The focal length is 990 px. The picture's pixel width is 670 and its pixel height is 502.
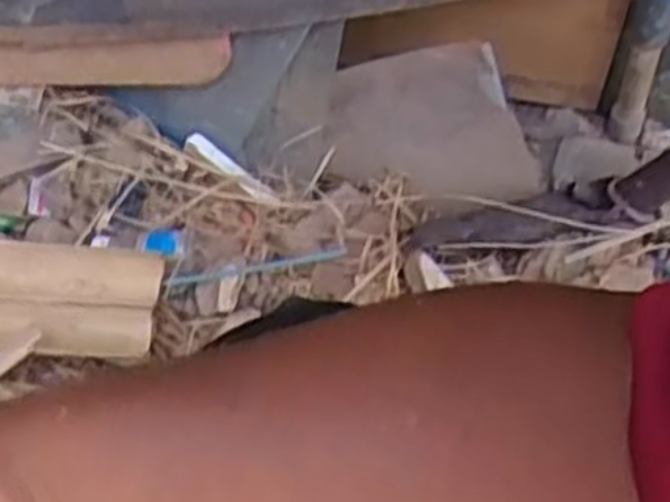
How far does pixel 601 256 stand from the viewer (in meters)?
0.961

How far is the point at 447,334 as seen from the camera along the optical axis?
1.083ft

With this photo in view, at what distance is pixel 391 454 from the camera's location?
1.026ft

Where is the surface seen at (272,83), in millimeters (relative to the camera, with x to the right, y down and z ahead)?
(-63, -167, 976)

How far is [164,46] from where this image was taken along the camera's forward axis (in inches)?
37.09

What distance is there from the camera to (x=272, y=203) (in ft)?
3.212

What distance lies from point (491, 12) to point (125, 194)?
401mm

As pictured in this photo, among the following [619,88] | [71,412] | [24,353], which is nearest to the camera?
[71,412]

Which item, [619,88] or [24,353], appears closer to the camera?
[24,353]

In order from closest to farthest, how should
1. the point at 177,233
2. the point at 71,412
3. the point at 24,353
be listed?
the point at 71,412 < the point at 24,353 < the point at 177,233

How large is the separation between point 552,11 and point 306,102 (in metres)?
0.258

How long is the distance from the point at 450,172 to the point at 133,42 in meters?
0.342

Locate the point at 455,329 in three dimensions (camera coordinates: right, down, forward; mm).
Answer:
(40, 26, 332)

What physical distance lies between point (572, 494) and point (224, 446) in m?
0.116

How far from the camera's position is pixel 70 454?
29.9cm

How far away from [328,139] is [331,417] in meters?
0.687

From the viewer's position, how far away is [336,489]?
31.2 centimetres

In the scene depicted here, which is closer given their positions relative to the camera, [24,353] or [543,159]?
[24,353]

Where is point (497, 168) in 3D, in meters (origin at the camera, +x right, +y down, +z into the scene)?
(0.168, -0.086, 1.023)

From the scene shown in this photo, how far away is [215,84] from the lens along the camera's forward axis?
0.981 metres

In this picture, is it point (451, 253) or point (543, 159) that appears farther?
point (543, 159)

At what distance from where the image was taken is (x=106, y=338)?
0.876 meters

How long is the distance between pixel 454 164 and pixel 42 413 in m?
0.747
